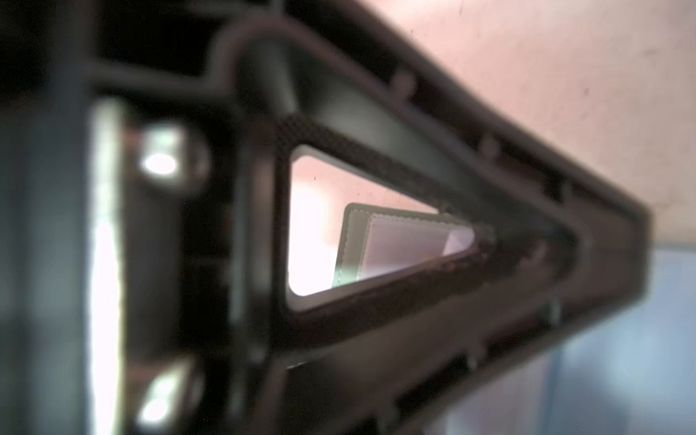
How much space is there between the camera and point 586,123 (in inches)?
3.18

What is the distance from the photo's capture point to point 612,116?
78mm

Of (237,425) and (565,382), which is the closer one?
(237,425)

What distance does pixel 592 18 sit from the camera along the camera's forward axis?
0.085m

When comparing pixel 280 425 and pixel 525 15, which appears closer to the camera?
pixel 280 425

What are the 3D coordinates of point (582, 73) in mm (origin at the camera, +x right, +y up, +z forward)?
(66, 38, 84)

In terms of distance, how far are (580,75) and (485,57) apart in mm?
31

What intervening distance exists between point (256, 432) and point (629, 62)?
0.370 ft

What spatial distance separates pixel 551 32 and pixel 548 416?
0.102 m

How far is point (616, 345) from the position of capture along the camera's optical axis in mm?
61

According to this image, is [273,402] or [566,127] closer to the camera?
[273,402]

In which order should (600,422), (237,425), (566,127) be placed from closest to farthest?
(237,425), (600,422), (566,127)

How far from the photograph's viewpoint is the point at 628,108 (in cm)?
7.6

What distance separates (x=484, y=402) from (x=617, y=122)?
7.6cm

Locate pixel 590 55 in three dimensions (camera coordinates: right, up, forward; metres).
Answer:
(0.067, 0.042, 0.084)

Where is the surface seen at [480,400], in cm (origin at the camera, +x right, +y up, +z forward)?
(3.5, -4.6, 7.4)

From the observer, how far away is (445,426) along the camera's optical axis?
7.8cm

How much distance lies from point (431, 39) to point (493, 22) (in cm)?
2.5

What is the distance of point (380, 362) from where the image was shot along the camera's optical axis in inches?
1.39

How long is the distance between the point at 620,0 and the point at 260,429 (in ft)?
0.412

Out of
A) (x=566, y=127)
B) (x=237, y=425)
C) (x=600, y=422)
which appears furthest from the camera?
(x=566, y=127)

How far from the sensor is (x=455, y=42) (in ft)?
0.377

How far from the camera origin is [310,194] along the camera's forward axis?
15.9cm
